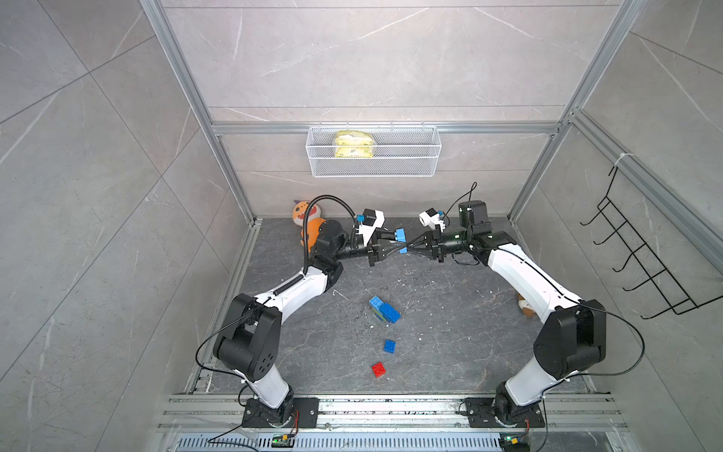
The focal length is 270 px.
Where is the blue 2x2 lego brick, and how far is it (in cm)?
(389, 346), 85.2 cm
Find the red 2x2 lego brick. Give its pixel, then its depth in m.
(379, 369), 0.812 m
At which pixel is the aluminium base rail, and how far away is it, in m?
(178, 413), 0.771 m
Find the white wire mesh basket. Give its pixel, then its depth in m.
(347, 152), 0.883 m
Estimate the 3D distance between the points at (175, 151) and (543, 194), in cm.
128.6
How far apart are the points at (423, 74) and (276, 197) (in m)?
0.73
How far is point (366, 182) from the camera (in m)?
1.12
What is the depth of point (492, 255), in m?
0.60
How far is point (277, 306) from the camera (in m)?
0.49
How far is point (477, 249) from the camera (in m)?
0.62
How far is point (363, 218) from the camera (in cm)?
64.4
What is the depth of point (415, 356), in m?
0.85
